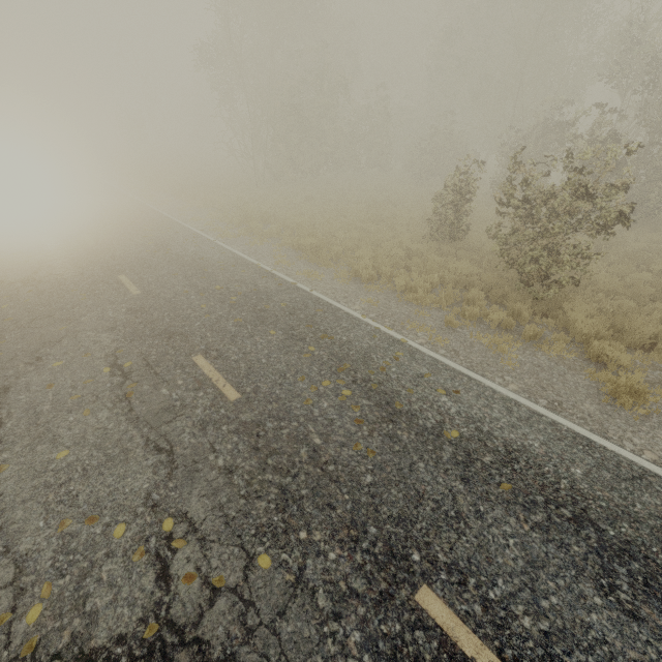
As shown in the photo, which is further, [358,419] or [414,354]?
[414,354]

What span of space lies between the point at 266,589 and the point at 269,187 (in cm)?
2236

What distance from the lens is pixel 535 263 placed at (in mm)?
8812

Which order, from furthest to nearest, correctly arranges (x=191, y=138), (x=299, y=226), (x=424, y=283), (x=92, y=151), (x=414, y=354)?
(x=191, y=138) → (x=92, y=151) → (x=299, y=226) → (x=424, y=283) → (x=414, y=354)

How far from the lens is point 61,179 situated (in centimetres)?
2259

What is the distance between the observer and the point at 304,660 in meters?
2.78

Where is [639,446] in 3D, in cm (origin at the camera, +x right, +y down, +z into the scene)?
(469, 175, 503)

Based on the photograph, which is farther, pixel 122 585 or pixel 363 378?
pixel 363 378

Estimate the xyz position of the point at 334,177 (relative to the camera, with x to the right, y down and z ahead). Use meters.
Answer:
(0.28, -11.71, 25.23)

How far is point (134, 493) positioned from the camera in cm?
399

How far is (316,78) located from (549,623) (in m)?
25.6

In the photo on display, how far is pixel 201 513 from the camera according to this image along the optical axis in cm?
379

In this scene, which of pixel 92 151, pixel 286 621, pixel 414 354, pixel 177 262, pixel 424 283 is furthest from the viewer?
pixel 92 151

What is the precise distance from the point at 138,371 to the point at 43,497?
7.44 ft

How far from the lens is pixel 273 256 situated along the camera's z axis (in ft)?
37.8

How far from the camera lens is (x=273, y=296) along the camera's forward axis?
855cm

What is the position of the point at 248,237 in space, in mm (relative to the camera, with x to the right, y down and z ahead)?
(-3338, -3800, 13438)

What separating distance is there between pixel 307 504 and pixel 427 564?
4.61 feet

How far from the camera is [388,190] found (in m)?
21.8

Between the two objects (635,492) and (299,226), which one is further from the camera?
(299,226)

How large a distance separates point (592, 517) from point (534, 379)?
289 cm
